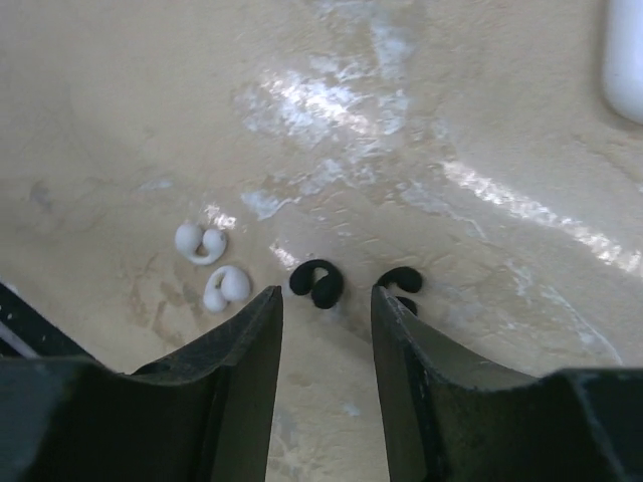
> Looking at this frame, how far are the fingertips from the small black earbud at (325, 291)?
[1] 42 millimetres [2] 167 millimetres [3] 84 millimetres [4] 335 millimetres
[1]
